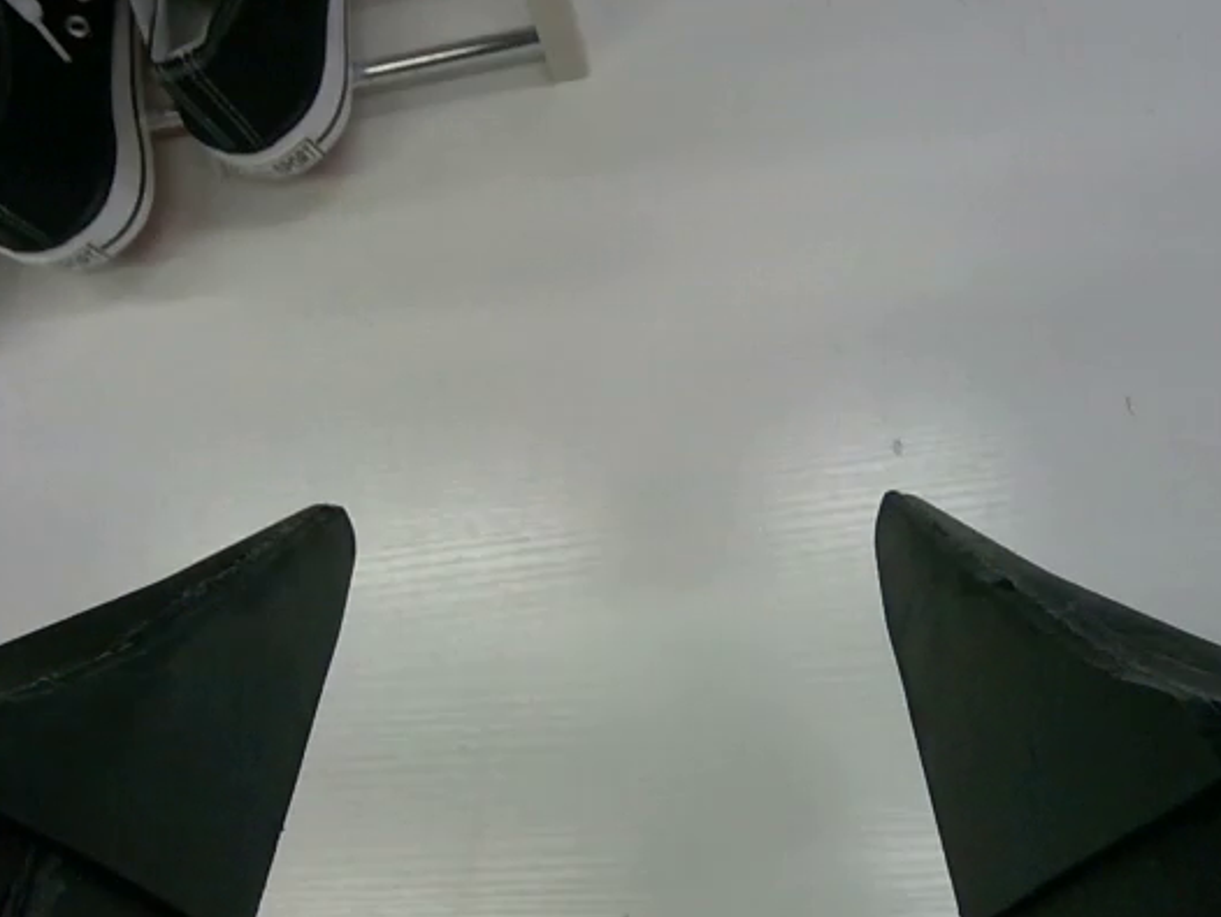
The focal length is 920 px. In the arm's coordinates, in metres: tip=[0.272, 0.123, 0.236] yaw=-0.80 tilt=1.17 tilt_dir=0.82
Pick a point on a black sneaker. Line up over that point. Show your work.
Black sneaker: at (244, 19)
Spot straight below the gripper: (699, 613)
Gap right in the image ≈ -0.151 m
Gap up in the image ≈ 0.204 m
Image right, in the arm's axes = (cos(yaw), sin(yaw)) = (cos(-0.80), sin(-0.80)) = (0.697, -0.717)
Image up, in the arm's axes = (-sin(yaw), cos(yaw)) = (0.717, 0.697)
Move = gap right × image right + gap up × image up = -0.151 × (0.697, -0.717) + 0.204 × (0.717, 0.697) = (0.041, 0.250) m
New position = tip + move = (0.272, 0.123) + (0.041, 0.250) = (0.313, 0.373) m
Distance to move = √(0.041² + 0.250²) = 0.253 m
Lined up to begin with (within 0.02 m)? 0.253 ≥ 0.02, so no
